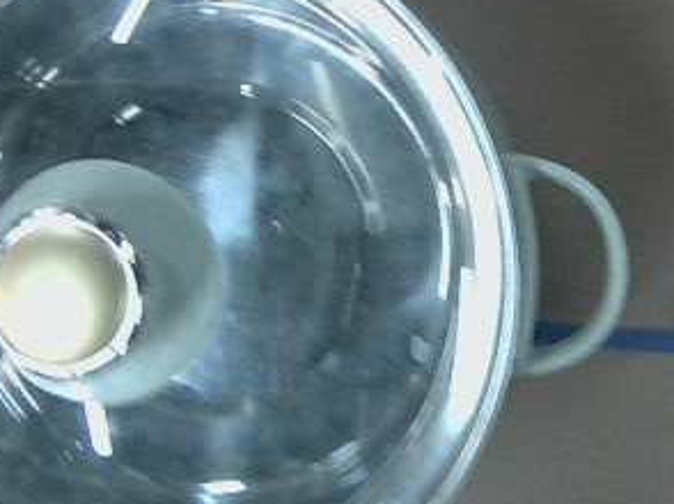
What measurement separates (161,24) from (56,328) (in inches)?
4.99

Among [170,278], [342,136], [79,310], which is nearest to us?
[79,310]

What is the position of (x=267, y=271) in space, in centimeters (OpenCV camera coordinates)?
(-2.5, 0.7, 39.9)

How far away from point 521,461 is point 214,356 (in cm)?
16.0

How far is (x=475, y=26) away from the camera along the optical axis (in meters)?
0.466

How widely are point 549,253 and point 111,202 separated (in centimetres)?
21.2

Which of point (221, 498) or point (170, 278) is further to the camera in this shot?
point (221, 498)

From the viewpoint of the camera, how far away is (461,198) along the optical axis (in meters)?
0.353

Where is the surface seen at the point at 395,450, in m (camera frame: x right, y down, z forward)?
(0.021, 0.068, 0.373)

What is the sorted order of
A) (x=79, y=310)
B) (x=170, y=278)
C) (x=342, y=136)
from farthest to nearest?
(x=342, y=136), (x=170, y=278), (x=79, y=310)

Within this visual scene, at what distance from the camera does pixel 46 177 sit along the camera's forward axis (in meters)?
0.345

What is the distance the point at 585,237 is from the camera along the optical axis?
46.7cm

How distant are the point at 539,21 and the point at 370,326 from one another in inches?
6.62

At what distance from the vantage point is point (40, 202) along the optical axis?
1.094 feet

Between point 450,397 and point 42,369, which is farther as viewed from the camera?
point 450,397

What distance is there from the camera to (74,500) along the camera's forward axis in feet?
1.327

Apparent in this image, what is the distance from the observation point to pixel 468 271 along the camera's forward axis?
0.357 meters

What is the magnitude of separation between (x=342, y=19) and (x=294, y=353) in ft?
0.407

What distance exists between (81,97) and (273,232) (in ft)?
0.282

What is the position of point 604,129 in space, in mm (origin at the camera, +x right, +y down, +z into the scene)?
(119, -54, 461)

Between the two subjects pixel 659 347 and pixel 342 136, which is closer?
pixel 342 136

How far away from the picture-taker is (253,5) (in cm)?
37.3

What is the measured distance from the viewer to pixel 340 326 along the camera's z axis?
1.289ft
